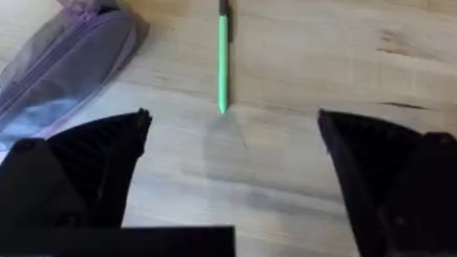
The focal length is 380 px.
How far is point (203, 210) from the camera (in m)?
0.437
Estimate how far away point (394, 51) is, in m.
0.444
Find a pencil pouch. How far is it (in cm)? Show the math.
Location: (81, 47)
Edge pixels: (15, 58), (81, 104)
Size in pixels = √((81 - 15)² + (104 - 58)²) = 80 px
True size ≈ 8.1 cm
Depth = focal length × true size / size in pixels = 380 × 8.1 / 80 = 38.5 cm
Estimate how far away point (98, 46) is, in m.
0.382
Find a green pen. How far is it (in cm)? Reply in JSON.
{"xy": [224, 6], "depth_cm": 44.8}
